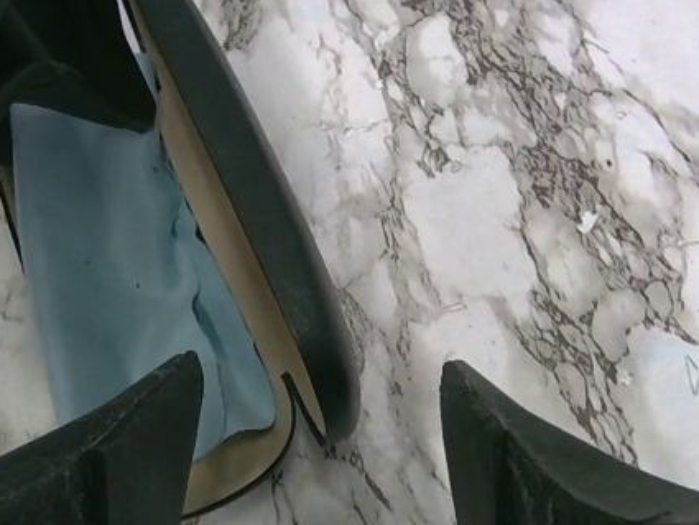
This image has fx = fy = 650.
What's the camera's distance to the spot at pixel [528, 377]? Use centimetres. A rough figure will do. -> Looks like 21 centimetres.
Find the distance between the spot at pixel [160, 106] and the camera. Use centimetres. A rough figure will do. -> About 21 centimetres from the camera.
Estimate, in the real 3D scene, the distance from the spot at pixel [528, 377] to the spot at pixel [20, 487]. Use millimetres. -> It comes to 168 millimetres.
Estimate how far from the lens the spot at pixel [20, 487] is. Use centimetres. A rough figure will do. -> That's 8 centimetres.
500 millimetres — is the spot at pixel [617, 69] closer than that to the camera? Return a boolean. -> true
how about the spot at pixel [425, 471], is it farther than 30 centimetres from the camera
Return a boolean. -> false
